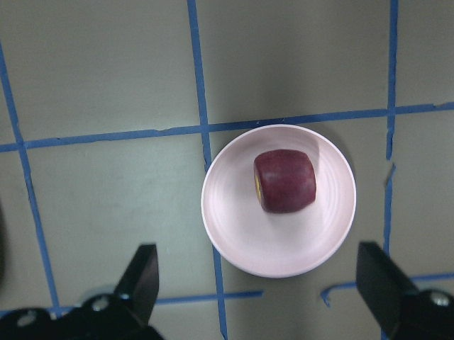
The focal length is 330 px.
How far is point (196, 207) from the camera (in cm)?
45.7
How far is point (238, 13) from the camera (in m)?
0.397
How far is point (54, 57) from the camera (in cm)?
40.5
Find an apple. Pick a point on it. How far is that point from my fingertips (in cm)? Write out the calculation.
Where the fingertips would meet: pixel (256, 249), depth: about 15.9 cm
Apple: pixel (284, 175), depth: about 36.7 cm
Forward = object depth - fingertip depth = 36.7 - 15.9 = 20.8 cm
Right of the fingertips: about 4.6 cm
Down from the fingertips: about -3.1 cm
Distance = sqrt(forward^2 + right^2 + down^2) = sqrt(20.8^2 + 4.6^2 + (-3.1)^2) = 21.5 cm
